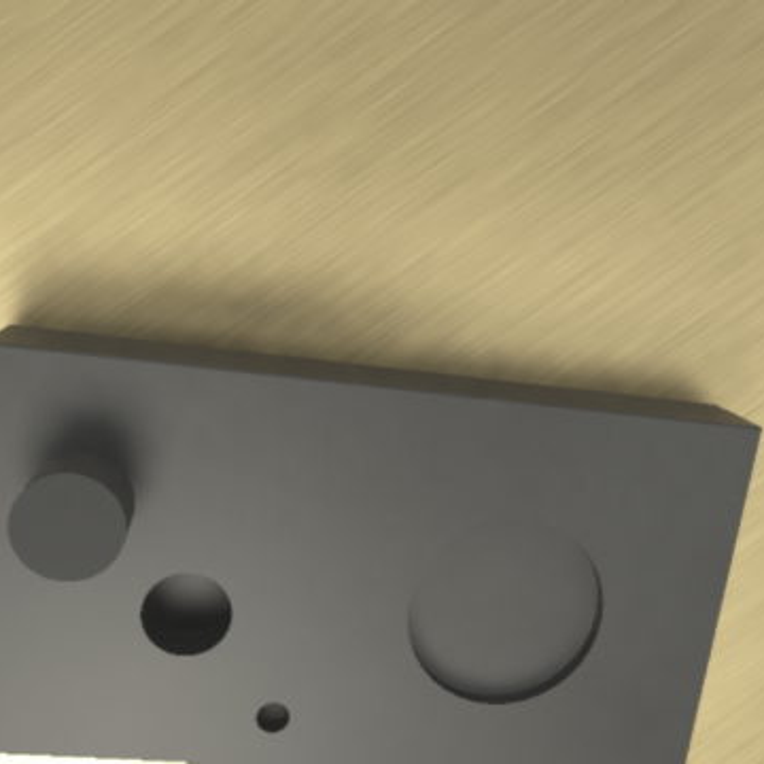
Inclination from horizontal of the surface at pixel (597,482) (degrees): 0°
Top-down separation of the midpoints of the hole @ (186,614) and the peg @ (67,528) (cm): 3 cm
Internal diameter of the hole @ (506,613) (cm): 4 cm
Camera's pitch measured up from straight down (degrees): 15°
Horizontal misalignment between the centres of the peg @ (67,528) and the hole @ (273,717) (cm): 6 cm
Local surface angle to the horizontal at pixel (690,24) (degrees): 0°
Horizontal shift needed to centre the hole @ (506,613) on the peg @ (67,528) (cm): 9 cm
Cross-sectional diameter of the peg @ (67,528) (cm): 2 cm
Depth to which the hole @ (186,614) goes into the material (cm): 1 cm
